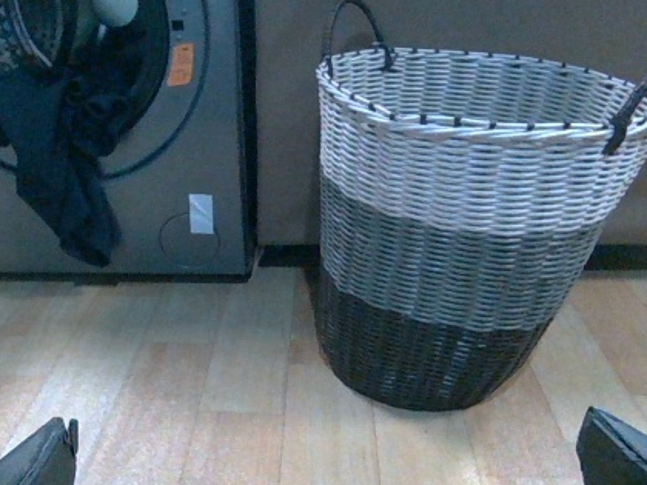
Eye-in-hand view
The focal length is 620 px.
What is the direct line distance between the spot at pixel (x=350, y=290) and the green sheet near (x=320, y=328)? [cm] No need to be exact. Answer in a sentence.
I can't find the green sheet in this picture.
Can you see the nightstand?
No
